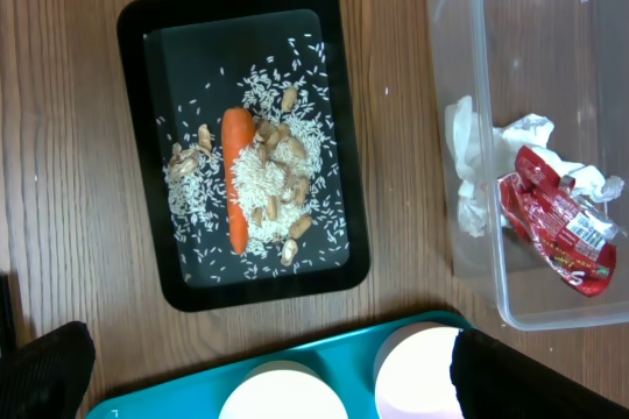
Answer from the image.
Operator: If the image were spun a whole turn in its own plane, would the carrot at (238, 128) lie to the left or right of the red wrapper at (550, 221)?
Robot: Left
Operator: Which image half, left or right, should the arm drop a lid in so it is on the other side from the part of the black tray at (175, 57)?
Robot: Right
